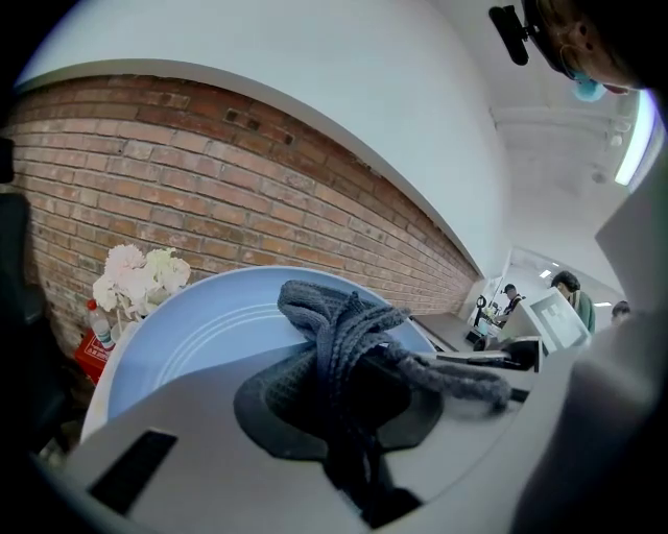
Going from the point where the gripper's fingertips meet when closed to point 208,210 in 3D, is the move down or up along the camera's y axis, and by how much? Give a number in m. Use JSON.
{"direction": "up", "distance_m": 0.225}

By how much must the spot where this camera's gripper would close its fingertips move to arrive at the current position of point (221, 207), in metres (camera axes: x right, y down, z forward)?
(-0.358, -0.237, 0.309)

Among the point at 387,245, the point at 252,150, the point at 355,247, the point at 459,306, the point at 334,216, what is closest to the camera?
the point at 252,150

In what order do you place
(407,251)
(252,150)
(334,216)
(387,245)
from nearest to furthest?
(252,150), (334,216), (387,245), (407,251)

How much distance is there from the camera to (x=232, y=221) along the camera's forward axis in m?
0.450

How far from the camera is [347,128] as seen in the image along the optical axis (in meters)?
0.370

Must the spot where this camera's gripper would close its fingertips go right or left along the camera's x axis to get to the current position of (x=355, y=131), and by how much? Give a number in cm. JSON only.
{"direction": "right", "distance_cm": 5.7}

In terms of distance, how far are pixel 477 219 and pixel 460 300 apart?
5.418 ft

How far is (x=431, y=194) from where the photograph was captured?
0.628 metres

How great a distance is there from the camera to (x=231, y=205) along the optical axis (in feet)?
1.418

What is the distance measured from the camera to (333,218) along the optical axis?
2.023 feet

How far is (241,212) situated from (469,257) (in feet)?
6.031

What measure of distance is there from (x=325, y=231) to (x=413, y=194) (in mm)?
441

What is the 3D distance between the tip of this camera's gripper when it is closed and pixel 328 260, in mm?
568

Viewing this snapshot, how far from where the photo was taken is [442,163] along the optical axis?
59.0cm

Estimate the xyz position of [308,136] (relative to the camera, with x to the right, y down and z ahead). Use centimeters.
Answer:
(-8.7, -45.1, 45.6)

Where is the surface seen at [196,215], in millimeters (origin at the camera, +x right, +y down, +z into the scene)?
(-425, -156, 389)

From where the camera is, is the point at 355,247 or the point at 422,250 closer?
the point at 355,247

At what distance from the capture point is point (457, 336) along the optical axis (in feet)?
3.889

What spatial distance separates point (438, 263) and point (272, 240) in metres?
1.283

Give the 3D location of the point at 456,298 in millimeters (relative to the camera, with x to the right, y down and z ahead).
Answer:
(1737, 476, 1872)

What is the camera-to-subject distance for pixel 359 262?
0.761 meters

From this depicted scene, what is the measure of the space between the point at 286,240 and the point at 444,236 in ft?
3.877

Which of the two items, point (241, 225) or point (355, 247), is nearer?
point (241, 225)

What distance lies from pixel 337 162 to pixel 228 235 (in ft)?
1.555

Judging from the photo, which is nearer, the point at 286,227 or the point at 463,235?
the point at 286,227

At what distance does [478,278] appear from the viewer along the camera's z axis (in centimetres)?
217.4
